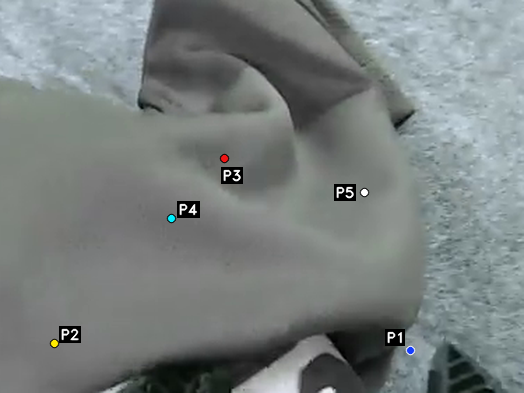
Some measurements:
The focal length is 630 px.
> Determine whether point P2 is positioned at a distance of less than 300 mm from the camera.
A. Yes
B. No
A
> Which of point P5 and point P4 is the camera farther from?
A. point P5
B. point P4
A
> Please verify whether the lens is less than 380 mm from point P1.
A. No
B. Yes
B
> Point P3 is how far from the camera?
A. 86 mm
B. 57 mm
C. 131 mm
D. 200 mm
C
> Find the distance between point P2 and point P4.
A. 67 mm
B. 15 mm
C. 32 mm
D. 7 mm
C
